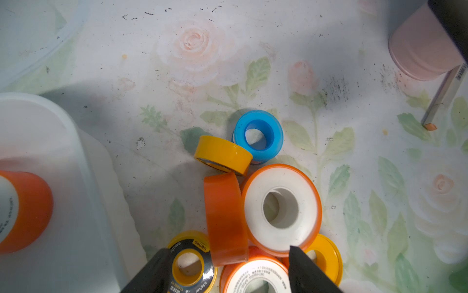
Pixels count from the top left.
> With a tolerance of 3 cm, is the gripper pointed at the printed orange roll near column 226, row 224?
Yep.
